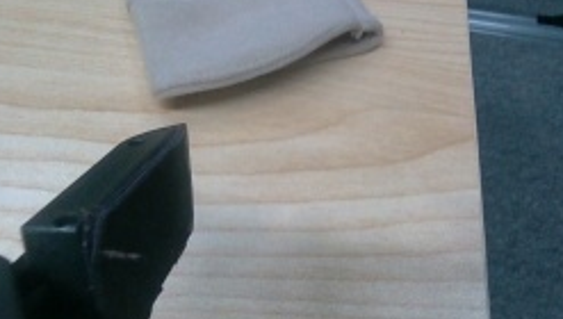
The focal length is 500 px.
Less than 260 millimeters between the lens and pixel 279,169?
Yes
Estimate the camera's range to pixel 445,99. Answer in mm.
165
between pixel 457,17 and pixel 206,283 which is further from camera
pixel 457,17
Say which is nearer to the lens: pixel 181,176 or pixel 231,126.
pixel 181,176
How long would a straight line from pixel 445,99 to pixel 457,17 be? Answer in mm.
52
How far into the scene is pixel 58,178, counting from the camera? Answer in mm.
152
